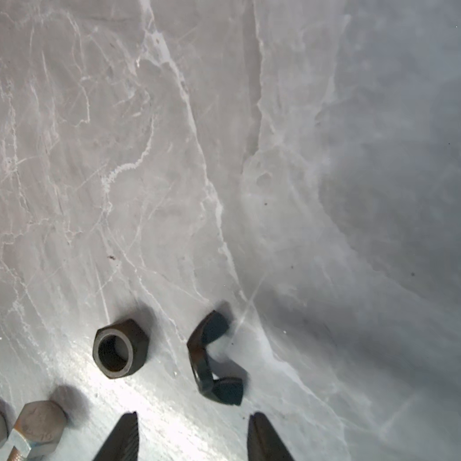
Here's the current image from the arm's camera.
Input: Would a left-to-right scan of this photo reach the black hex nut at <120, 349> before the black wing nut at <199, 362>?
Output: yes
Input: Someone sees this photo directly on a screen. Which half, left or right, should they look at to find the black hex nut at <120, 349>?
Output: left
